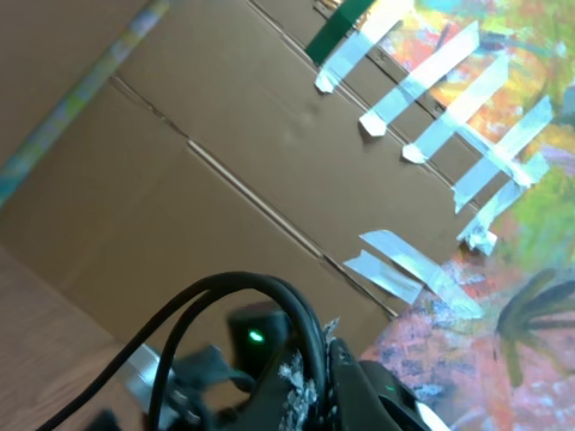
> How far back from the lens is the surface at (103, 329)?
Seen from the camera, the surface at (103, 329) lies at a depth of 88.8 centimeters.
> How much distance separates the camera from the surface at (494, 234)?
From the viewpoint of this photo, the surface at (494, 234) is 84.0 centimeters away.
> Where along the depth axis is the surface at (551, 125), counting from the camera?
The distance between the camera and the surface at (551, 125) comes out to 81.7 centimeters.
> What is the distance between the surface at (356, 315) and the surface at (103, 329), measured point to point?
The 3D distance between the surface at (356, 315) and the surface at (103, 329) comes to 55.5 centimeters.
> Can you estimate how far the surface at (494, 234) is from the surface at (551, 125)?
Going straight from the surface at (551, 125) to the surface at (494, 234) covers 27.6 centimeters.
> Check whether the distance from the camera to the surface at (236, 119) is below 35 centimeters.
no
